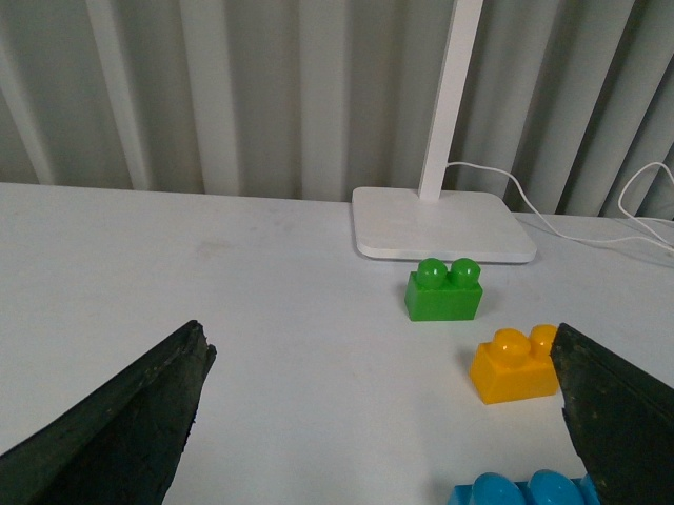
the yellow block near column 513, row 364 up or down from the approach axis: down
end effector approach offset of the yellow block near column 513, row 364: 5.9 in
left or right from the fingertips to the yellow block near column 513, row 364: right
